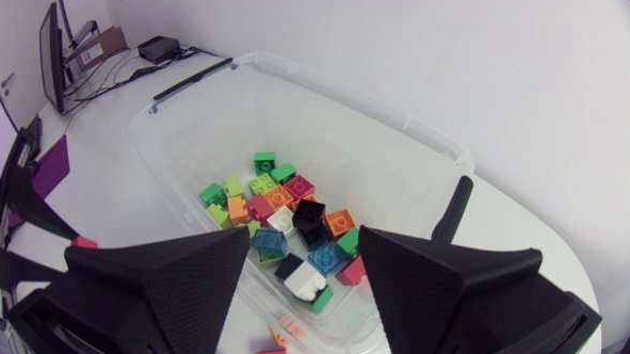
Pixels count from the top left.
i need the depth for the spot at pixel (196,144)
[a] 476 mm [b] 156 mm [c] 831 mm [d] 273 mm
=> d
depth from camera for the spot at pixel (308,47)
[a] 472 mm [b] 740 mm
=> a
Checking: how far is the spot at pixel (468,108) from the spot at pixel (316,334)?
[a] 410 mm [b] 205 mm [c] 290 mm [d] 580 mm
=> a
